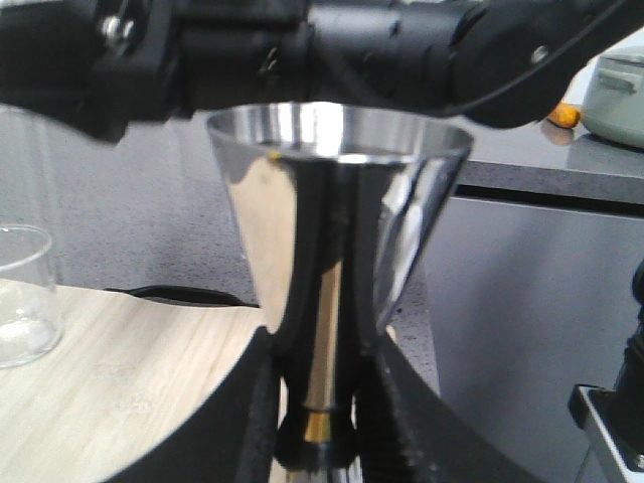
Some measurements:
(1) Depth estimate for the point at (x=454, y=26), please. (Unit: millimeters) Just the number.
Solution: 216
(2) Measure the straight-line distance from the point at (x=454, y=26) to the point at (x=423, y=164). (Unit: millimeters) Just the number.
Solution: 171
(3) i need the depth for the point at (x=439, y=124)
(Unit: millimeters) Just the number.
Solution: 99
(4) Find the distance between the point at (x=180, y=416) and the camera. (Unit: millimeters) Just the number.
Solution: 238
